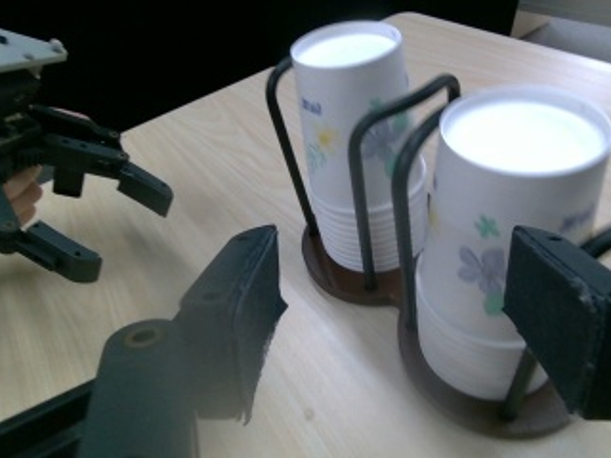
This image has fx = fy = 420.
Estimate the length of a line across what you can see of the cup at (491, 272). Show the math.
Physical size ≈ 13.5 cm
Endpoints: (463, 387), (537, 87)
Size in pixels = √((537 - 463)² + (387 - 87)²) = 309 px
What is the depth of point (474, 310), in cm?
15.9
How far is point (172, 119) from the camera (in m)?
0.475
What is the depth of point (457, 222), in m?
0.142
